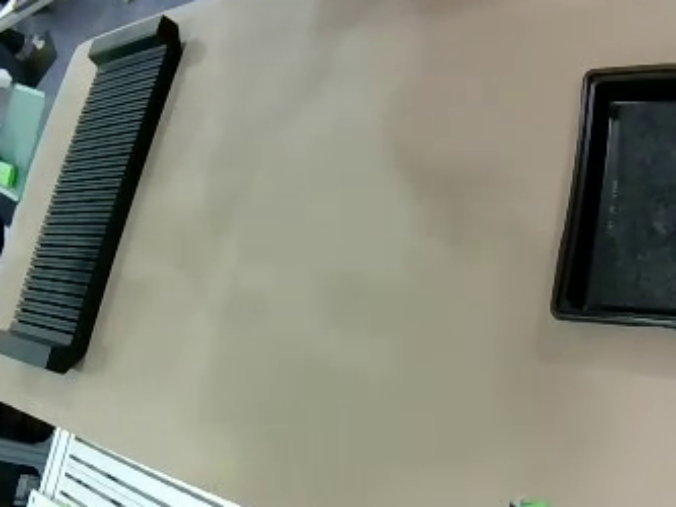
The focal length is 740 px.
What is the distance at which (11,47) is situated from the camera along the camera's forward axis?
3529 millimetres

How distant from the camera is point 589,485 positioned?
441 millimetres

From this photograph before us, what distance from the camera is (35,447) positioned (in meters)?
2.069

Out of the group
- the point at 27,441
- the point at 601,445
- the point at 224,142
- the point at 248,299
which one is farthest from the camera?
the point at 27,441

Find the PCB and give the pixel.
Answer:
(23,120)

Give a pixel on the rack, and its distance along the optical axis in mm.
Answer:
[86, 193], 923 mm

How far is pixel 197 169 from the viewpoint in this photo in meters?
0.823

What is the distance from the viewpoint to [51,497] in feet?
3.400

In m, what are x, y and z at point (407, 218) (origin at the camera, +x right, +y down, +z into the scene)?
(0.058, -0.030, 0.612)

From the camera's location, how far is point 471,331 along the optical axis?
537 millimetres

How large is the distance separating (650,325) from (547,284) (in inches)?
3.73

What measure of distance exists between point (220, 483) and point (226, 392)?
8.7cm

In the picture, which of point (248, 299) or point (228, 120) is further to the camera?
point (228, 120)

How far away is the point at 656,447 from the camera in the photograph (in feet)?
1.389

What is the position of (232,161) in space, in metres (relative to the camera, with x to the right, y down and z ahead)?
(-0.113, -0.101, 0.785)

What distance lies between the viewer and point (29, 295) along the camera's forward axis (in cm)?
93.1

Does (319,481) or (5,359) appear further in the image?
(5,359)

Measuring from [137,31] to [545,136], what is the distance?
627mm

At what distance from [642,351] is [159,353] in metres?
0.497
